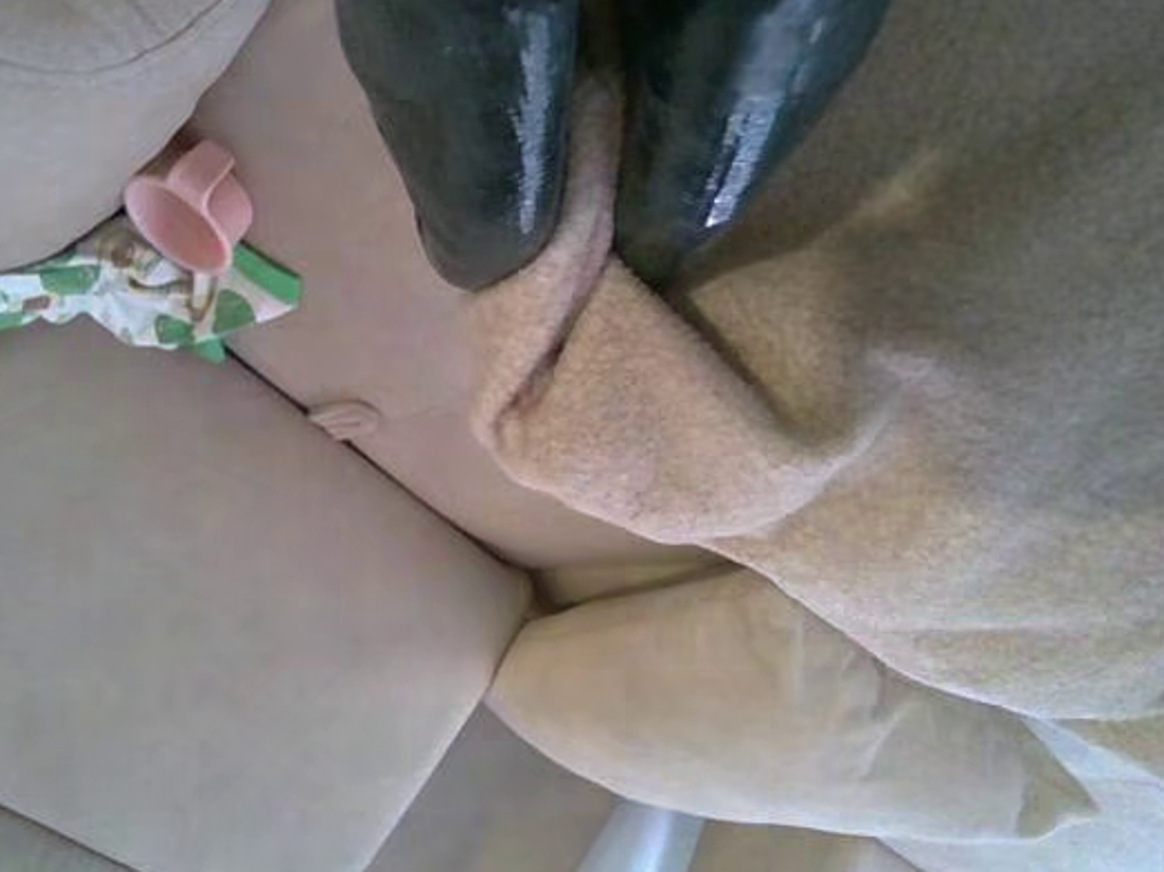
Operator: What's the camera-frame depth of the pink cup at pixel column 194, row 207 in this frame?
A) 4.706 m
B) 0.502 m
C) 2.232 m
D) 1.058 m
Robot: B
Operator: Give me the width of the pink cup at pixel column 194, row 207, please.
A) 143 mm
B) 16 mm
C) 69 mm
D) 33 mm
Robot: C
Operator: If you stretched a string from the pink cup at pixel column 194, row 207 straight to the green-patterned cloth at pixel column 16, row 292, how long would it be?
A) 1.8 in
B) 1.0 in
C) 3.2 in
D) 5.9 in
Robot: D
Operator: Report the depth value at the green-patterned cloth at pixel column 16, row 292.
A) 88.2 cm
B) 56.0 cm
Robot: B
